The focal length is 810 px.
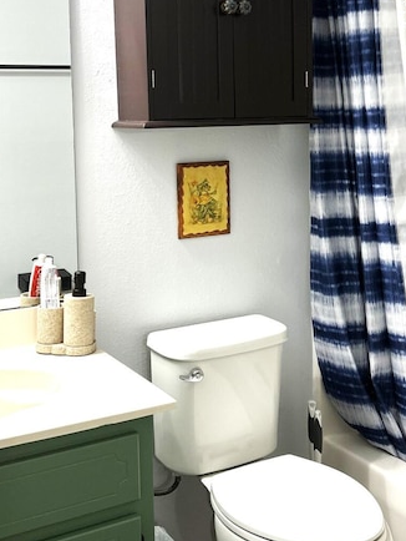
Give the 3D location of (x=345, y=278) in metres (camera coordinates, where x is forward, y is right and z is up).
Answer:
(2.56, 0.45, -0.02)

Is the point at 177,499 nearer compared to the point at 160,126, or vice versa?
the point at 160,126

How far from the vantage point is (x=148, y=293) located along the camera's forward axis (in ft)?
8.08

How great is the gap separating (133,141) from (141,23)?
0.37m

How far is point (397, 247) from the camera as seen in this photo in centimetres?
232

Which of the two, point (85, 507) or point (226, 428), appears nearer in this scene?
point (85, 507)

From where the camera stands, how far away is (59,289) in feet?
7.29

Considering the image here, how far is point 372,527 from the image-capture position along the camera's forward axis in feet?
6.38

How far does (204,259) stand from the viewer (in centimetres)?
254

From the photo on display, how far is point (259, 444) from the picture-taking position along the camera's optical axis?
2.43 metres

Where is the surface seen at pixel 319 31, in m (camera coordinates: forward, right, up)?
(2.48, 0.36, 0.75)

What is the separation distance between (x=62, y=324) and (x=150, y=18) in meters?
0.85

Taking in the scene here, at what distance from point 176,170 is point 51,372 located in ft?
2.40

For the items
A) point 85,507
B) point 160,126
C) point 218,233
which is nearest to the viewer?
point 85,507

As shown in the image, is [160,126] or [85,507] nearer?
[85,507]

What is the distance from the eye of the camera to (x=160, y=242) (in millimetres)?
2452

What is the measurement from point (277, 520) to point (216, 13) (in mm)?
1322

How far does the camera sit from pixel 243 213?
2.59m

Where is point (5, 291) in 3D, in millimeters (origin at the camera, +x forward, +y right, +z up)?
(2235, -532, -52)

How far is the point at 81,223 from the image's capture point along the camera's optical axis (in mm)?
2318

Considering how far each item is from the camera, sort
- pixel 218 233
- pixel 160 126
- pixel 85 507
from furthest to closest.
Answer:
pixel 218 233, pixel 160 126, pixel 85 507

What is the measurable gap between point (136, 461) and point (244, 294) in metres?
0.91

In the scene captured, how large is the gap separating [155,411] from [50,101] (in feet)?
3.02
